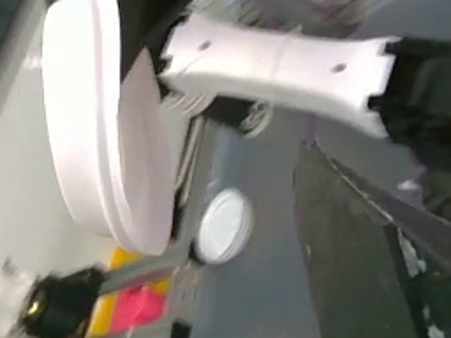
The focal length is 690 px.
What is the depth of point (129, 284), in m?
1.03
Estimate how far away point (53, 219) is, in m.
2.41
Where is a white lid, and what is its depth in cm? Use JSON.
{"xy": [228, 220], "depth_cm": 89.1}
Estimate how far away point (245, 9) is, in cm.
95.6
